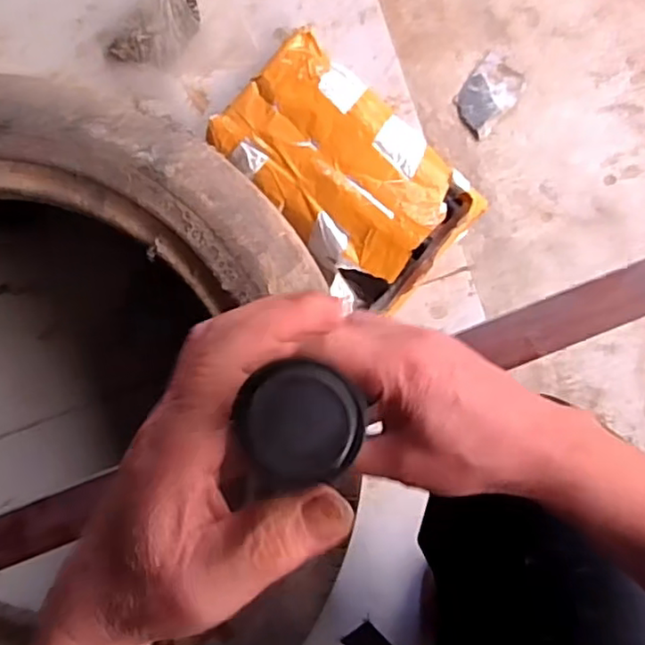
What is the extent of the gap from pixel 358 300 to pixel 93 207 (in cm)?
31.2

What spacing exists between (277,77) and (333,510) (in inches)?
24.07

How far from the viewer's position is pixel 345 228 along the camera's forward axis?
69.9cm

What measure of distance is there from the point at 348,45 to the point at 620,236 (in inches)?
16.77

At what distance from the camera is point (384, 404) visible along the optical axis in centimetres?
29.7

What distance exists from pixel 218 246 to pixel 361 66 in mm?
364

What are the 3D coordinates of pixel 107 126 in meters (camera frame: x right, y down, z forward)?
(-0.173, -0.154, 0.516)

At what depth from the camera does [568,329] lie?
0.476 metres

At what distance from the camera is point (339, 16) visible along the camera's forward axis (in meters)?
0.775

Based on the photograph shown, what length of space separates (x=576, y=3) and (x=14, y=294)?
32.29 inches

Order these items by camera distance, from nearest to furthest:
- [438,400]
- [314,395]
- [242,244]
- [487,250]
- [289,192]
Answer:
1. [314,395]
2. [438,400]
3. [242,244]
4. [289,192]
5. [487,250]

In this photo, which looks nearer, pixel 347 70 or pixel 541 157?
pixel 347 70

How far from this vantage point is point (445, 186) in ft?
2.354

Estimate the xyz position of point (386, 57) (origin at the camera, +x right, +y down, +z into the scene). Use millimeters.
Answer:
(71, -299, 770)

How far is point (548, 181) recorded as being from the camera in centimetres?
89.0

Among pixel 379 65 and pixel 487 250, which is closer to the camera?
pixel 379 65

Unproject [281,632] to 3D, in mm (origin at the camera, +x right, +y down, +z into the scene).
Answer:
(-34, 264, 502)

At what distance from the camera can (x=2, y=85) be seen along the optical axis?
517mm

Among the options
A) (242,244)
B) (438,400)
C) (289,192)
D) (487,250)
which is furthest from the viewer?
(487,250)

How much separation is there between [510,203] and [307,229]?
12.64 inches

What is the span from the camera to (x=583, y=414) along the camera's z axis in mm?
318

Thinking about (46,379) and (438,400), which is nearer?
(438,400)

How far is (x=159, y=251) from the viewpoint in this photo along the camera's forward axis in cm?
53.4
